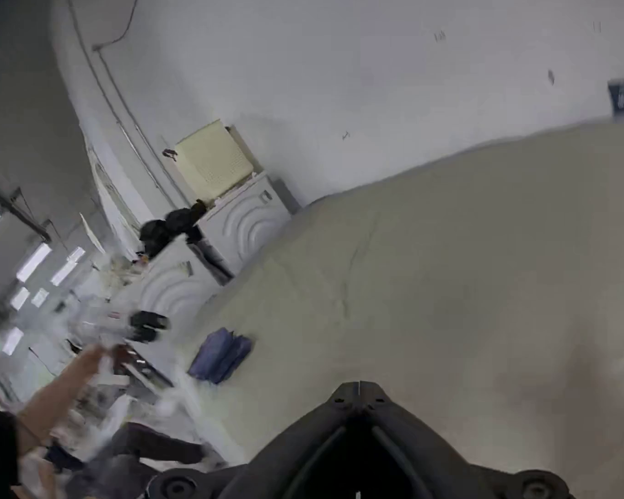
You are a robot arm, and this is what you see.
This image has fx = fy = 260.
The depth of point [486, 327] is 27.1 cm.
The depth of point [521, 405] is 16.9 cm.
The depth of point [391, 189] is 97.4 cm.
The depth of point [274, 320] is 64.6 cm.
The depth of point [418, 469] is 4.6 cm.
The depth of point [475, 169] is 68.0 cm.
